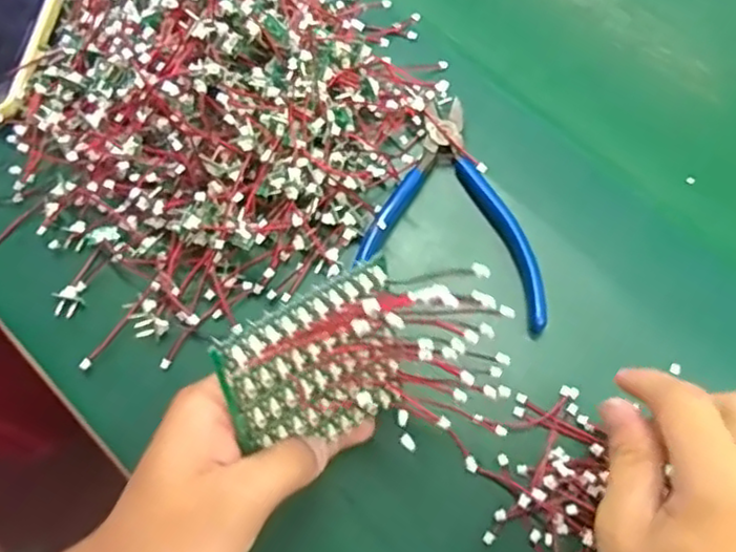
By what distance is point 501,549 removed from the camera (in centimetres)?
32.8

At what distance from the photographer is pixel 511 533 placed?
32.8cm

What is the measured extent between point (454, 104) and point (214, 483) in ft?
0.816

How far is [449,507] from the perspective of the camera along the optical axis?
33.9 centimetres

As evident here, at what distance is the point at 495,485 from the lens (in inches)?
13.16

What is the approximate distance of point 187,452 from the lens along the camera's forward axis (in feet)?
0.913

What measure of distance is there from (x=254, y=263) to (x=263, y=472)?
0.415 feet

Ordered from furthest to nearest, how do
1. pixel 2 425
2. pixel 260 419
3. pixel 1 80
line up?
pixel 2 425, pixel 1 80, pixel 260 419

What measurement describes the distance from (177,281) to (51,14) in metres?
0.200

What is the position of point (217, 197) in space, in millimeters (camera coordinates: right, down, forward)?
(-80, -42, 373)

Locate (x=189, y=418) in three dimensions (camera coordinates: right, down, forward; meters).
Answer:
(-0.072, 0.057, 0.283)

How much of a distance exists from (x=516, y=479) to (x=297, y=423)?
0.112 meters

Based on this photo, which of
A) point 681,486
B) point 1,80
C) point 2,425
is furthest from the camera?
point 2,425

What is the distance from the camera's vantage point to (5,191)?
407mm

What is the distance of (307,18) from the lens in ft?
1.327

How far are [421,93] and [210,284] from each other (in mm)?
163

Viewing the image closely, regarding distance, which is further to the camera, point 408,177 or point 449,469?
point 408,177

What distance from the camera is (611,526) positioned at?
25.2 centimetres

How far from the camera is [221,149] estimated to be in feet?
1.210

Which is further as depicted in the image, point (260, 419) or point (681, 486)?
point (260, 419)

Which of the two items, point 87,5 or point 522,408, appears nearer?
point 522,408

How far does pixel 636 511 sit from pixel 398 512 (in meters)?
0.128

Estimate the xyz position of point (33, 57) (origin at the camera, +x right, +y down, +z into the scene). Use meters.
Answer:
(-0.201, -0.132, 0.423)
